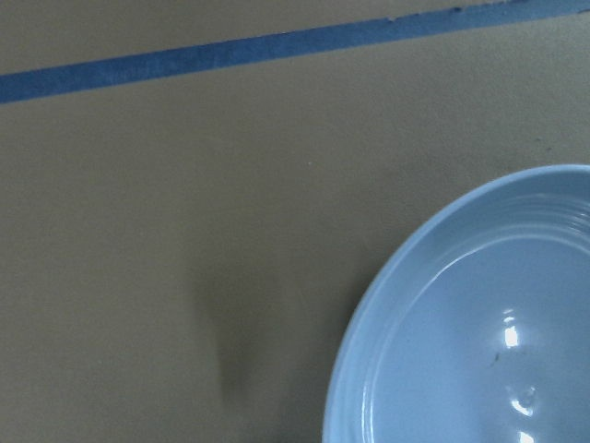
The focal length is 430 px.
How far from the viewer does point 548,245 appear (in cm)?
18.1

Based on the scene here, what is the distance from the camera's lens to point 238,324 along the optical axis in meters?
0.16

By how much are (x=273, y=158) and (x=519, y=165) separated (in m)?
0.11

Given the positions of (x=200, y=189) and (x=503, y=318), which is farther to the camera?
(x=503, y=318)

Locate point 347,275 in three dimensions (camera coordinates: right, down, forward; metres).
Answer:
(0.021, 0.020, 0.171)

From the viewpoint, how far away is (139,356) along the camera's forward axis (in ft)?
0.51

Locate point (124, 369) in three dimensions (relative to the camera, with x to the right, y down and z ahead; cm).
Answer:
(-6.2, 5.3, 15.5)

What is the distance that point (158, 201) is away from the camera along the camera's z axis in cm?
15.6

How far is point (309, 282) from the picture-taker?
0.551 ft

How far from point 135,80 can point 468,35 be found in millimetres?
135

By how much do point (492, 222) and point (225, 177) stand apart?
0.11 meters

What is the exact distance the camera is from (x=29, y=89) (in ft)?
0.48

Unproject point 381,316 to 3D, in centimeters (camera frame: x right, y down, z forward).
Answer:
(3.3, 3.5, 16.4)

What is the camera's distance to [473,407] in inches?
7.00

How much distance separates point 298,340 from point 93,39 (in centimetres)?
13.3

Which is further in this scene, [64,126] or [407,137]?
[407,137]

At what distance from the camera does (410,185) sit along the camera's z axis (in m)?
0.17

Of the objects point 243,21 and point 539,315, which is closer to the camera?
point 243,21

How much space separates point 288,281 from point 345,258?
0.97 inches

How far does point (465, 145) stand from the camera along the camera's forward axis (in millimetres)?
180

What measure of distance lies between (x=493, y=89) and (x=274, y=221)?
0.359ft
